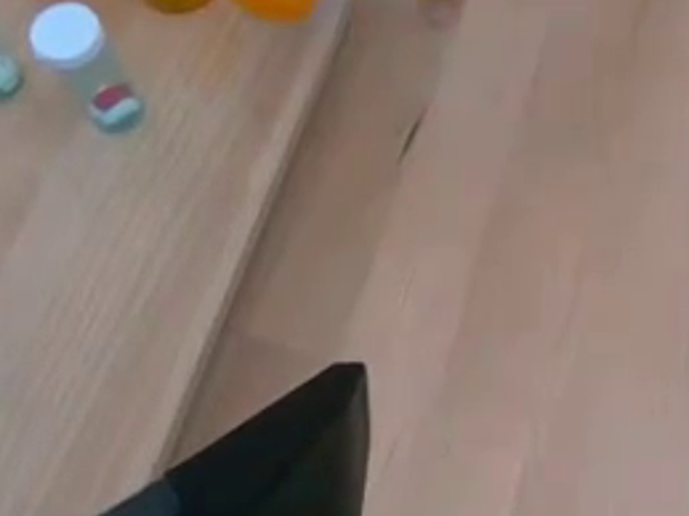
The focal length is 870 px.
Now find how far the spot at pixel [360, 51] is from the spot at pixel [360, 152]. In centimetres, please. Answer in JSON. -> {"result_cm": 6.1}
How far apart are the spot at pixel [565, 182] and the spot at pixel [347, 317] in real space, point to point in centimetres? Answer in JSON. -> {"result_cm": 12.9}
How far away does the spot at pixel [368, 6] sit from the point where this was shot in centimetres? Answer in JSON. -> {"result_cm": 47.8}
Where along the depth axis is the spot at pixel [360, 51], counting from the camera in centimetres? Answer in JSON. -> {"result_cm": 46.8}
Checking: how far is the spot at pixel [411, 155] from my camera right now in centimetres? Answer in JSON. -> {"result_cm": 44.2}
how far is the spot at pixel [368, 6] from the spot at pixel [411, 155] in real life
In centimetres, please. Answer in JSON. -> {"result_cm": 9.6}
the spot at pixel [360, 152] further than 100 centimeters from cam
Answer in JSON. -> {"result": false}
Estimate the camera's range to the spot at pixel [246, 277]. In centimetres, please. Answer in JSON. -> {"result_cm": 42.7}
